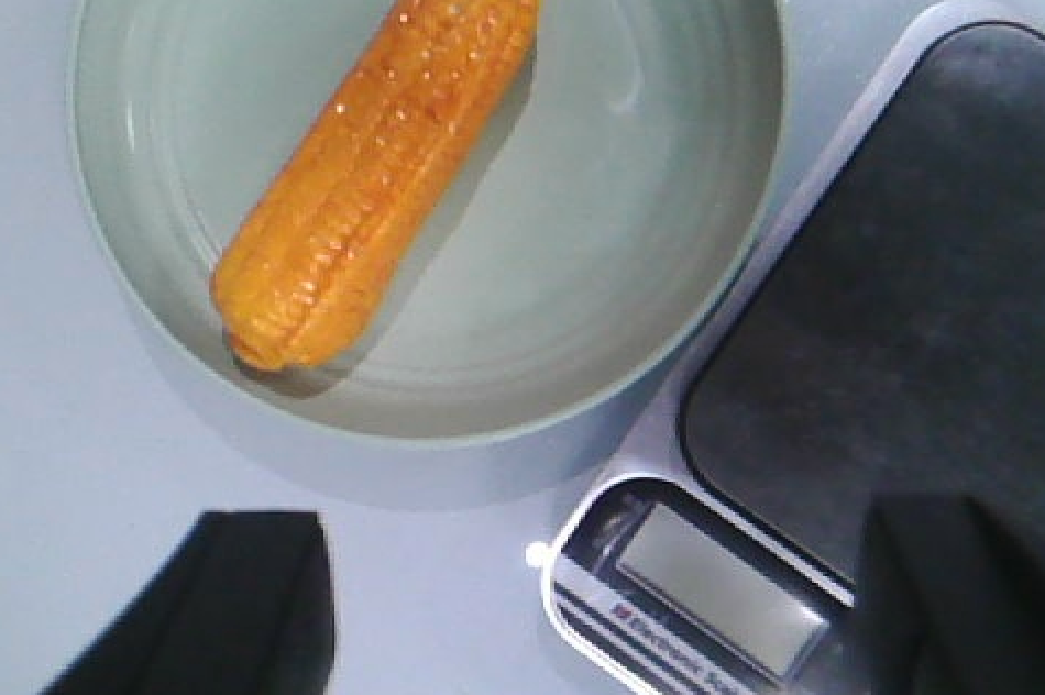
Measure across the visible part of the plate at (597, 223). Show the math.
True size ≈ 19.4 cm
Edge pixels: (73, 113), (779, 113)
Apparent size = 779 - 73 = 706 px
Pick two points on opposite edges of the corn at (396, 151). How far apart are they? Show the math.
True size ≈ 3.7 cm
Edge pixels: (326, 105), (447, 185)
Apparent size = √((447 - 326)² + (185 - 105)²) = 145 px
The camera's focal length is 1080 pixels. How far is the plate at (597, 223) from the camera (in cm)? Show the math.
Distance from the camera = focal length · true size / apparent size = 1080 · 19.4 / 706 = 29.7 cm
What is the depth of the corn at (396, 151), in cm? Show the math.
Distance from the camera = focal length · true size / apparent size = 1080 · 3.7 / 145 = 27.6 cm
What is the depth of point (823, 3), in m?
0.312
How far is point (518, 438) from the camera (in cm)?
31.6
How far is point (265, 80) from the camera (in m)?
0.321
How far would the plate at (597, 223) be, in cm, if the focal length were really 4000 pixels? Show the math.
Distance from the camera = focal length · true size / apparent size = 4000 · 19.4 / 706 = 109.9 cm
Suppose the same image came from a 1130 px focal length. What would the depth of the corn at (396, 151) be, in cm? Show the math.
Distance from the camera = focal length · true size / apparent size = 1130 · 3.7 / 145 = 28.8 cm
